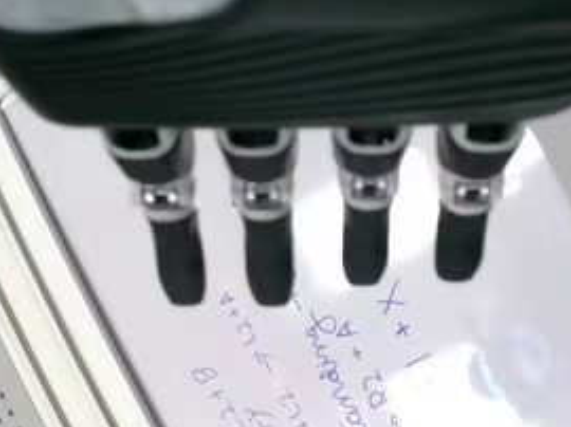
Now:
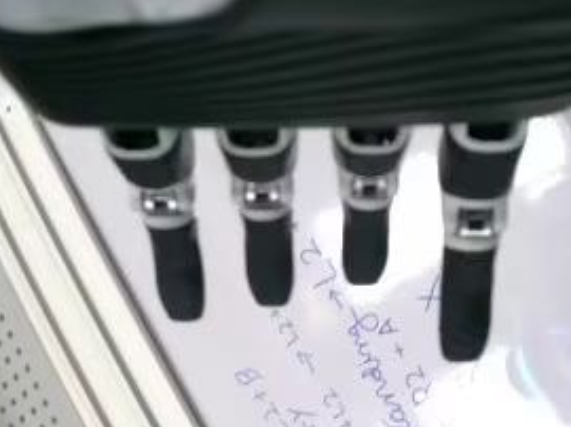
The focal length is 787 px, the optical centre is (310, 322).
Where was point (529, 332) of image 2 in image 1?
[492, 335]
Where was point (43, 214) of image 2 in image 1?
[4, 205]
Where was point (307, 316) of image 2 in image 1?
[267, 316]
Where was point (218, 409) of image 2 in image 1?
[175, 406]
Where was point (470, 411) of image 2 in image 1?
[426, 415]
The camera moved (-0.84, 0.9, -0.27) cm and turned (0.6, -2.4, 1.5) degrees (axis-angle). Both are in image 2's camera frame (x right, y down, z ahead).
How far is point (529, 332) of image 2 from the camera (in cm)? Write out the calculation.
Same point in image 1: (492, 335)
Lens distortion: small
Corrected for the turn = (492, 335) rotated by (-0.6, 2.4, -1.5) degrees = (528, 338)
Disparity in y = 338 − 332 = 6 px, too small to triangulate
Depth by eye ≈ 69.9 cm
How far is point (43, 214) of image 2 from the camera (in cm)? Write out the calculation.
Same point in image 1: (4, 205)
Lens distortion: too large to triangulate
Depth by eye ≈ 87.9 cm
